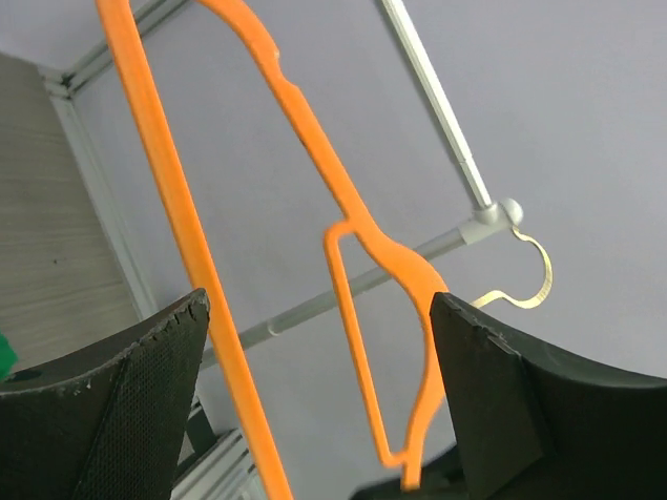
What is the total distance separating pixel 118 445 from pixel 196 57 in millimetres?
755

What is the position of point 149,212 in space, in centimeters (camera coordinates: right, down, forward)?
(-34.4, -7.0, 77.0)

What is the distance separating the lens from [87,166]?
72.1cm

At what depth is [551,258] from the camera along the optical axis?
574 mm

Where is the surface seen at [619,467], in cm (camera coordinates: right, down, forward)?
(4.2, 3.2, 6.0)

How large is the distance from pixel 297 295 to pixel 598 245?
0.451 m

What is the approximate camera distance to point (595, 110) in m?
0.544

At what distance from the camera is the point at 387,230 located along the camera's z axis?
64.2 centimetres

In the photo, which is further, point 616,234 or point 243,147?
point 243,147

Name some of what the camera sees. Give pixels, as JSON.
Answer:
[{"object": "hanger", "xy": [165, 187]}]

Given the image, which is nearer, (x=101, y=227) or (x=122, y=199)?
(x=101, y=227)

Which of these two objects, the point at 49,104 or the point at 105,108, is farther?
the point at 105,108

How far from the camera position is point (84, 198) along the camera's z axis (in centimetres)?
67.7

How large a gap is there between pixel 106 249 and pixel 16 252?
0.141m

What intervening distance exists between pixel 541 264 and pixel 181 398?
0.572m

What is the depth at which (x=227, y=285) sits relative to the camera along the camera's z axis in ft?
2.410

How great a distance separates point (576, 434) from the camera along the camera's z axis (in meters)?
0.066

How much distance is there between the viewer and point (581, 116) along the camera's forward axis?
1.803ft
